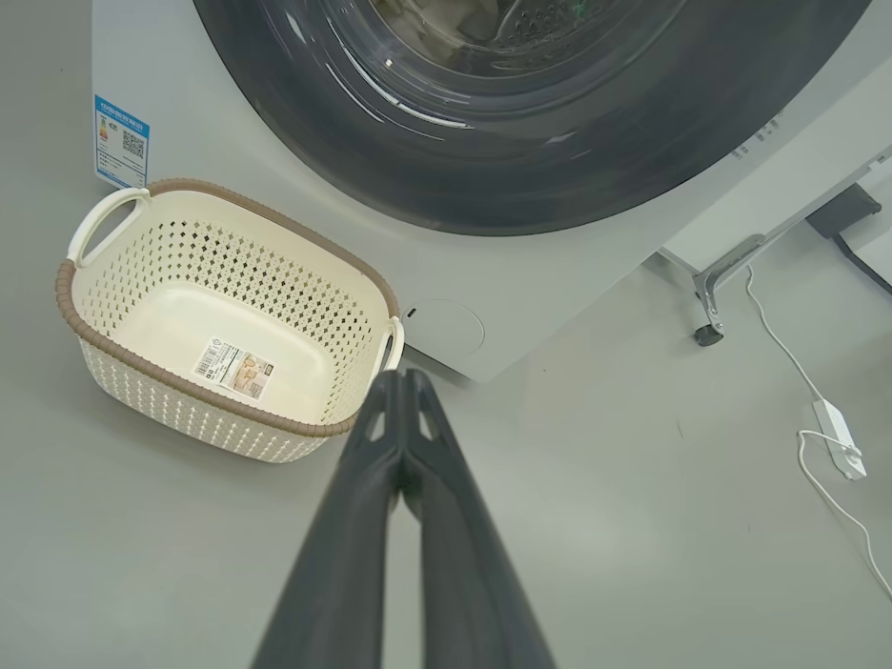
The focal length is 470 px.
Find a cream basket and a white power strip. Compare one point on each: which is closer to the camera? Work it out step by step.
Cream basket: pixel (209, 270), depth ≈ 56.9 cm
White power strip: pixel (832, 422), depth ≈ 124.8 cm
Compare the depths: 56.9 < 124.8
Closer: cream basket
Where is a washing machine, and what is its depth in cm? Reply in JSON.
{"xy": [497, 129], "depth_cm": 40.8}
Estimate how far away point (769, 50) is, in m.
0.298
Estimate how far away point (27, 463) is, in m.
0.407
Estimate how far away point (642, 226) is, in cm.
44.5
